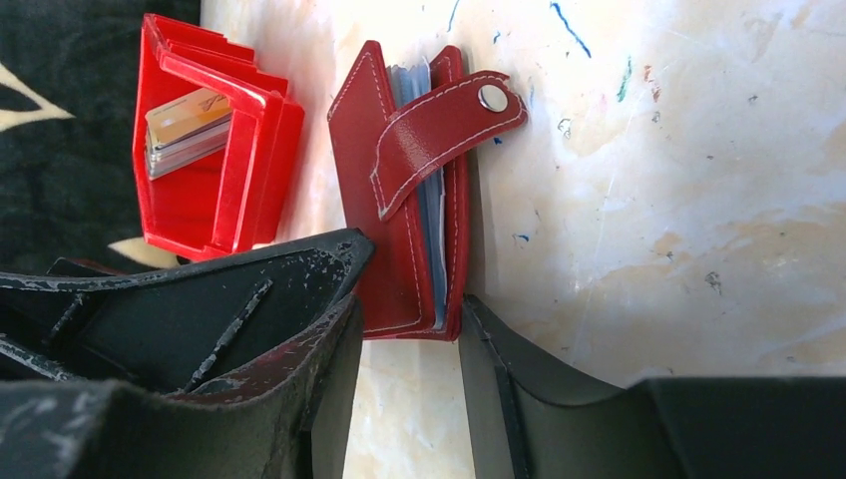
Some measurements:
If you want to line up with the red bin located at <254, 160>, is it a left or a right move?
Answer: Left
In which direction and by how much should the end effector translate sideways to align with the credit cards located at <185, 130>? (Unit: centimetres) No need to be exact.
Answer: Left by 16 centimetres
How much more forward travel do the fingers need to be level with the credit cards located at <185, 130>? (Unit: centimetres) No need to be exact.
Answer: Approximately 16 centimetres
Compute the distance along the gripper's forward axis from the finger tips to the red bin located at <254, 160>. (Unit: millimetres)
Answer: Approximately 117 millimetres
